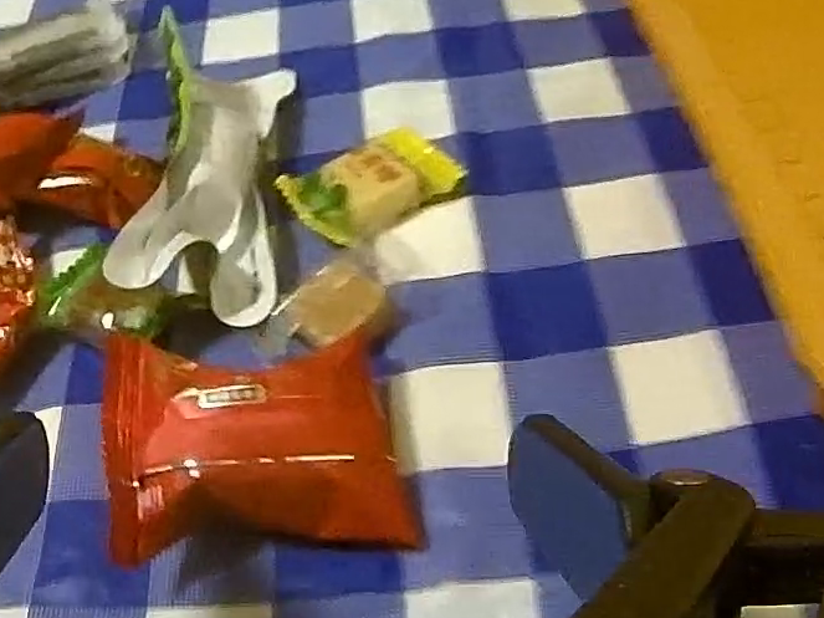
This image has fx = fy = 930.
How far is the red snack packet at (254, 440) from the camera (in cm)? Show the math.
Real size ~ 6.2 cm
Edges: (103, 450), (390, 432)
Apparent size = sqrt((390 - 103)**2 + (450 - 432)**2) = 288 px
Distance from the camera = focal length * real size / apparent size = 930 * 6.2 / 288 = 20.0 cm
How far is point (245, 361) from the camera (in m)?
0.234
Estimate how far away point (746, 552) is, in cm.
8.0
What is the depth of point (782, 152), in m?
0.246
